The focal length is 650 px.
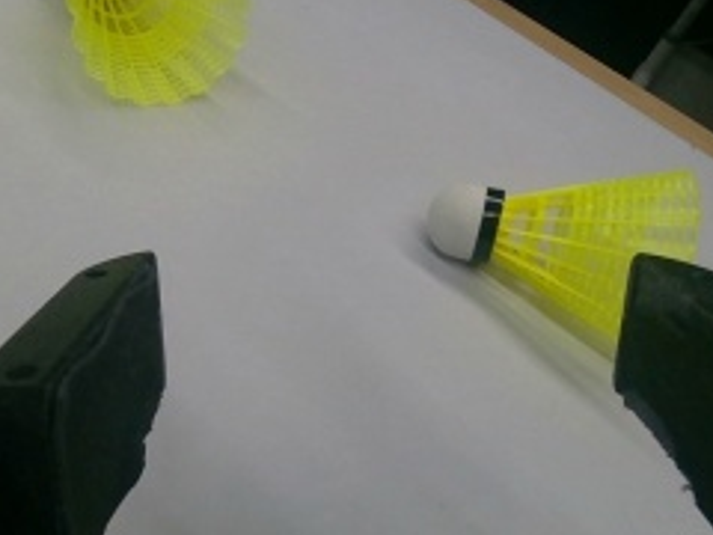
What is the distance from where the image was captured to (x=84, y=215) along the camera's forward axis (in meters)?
0.190

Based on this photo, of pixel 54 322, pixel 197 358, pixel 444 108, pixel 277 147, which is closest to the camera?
pixel 54 322

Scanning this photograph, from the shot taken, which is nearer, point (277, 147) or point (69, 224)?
point (69, 224)

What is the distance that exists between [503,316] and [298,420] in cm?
8.8

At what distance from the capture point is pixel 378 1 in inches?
14.71

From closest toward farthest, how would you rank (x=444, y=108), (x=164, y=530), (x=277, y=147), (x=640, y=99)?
(x=164, y=530)
(x=277, y=147)
(x=444, y=108)
(x=640, y=99)

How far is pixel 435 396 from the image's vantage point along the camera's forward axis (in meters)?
0.189

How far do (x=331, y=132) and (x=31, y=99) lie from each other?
0.112m

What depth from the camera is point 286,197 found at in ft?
0.744

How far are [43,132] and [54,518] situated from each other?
0.572 ft

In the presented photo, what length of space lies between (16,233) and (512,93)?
10.24 inches

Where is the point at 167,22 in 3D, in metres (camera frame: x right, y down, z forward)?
(-0.074, -0.096, 0.247)

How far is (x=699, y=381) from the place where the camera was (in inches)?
3.26

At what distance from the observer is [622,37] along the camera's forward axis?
1.572 metres

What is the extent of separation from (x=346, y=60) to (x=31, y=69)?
144 mm

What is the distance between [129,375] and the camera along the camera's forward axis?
0.273 ft

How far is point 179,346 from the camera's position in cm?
17.1

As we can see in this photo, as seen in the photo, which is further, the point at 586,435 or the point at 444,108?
the point at 444,108

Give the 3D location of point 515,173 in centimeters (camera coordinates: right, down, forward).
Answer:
(7.1, -4.2, 29.1)

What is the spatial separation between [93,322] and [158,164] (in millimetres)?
152

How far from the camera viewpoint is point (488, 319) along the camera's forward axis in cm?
21.9

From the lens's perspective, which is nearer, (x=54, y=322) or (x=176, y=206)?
(x=54, y=322)

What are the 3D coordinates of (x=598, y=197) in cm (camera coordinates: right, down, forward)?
(7.8, -2.3, 21.1)
